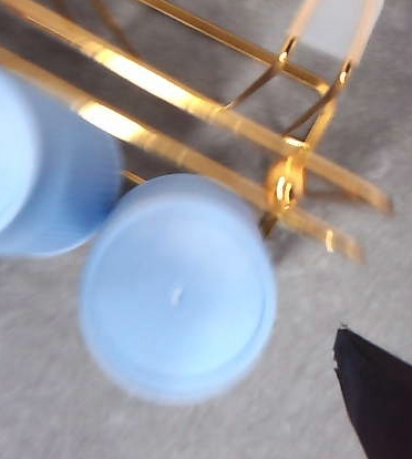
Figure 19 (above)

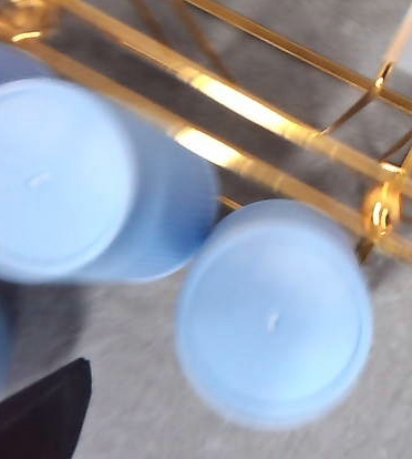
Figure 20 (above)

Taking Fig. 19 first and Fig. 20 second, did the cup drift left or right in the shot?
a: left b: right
b
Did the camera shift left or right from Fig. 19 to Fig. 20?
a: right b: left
b
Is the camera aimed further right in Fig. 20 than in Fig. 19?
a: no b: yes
a
